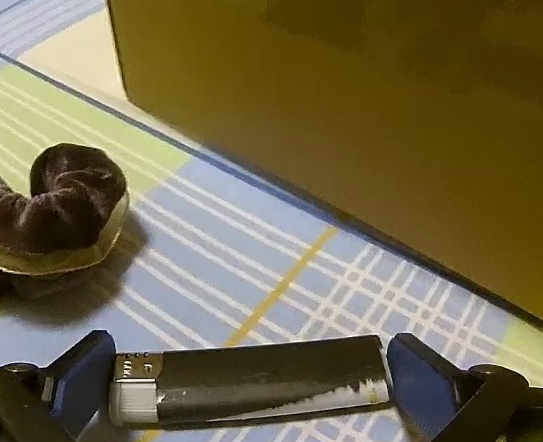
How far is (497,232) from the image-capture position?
0.16m

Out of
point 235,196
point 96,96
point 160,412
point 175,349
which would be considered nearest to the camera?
point 160,412

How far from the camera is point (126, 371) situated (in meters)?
0.15

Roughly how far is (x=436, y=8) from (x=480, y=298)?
0.10m

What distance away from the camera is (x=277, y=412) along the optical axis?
14.5cm

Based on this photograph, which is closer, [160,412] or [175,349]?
[160,412]

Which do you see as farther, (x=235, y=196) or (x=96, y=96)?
(x=96, y=96)

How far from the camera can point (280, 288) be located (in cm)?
18.1

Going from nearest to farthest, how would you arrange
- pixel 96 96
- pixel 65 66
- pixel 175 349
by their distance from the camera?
pixel 175 349 → pixel 96 96 → pixel 65 66

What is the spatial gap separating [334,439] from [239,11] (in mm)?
135

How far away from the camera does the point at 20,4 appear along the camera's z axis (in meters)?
0.34

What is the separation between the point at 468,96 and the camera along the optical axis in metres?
0.13

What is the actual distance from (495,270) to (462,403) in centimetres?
8.1

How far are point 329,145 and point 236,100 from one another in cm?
4.1

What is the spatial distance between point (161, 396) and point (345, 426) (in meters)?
0.05

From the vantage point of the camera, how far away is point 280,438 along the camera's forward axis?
14.4cm

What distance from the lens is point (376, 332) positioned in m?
0.17

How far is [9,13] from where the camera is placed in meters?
0.33

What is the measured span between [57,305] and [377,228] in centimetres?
11.5

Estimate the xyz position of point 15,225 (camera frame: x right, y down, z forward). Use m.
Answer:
(-0.077, 0.002, 0.151)

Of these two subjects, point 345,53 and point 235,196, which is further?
point 235,196

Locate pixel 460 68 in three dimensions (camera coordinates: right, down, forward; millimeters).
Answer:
(49, -39, 129)

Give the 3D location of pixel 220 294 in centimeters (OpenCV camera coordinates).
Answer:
(-1.7, 2.5, 17.9)
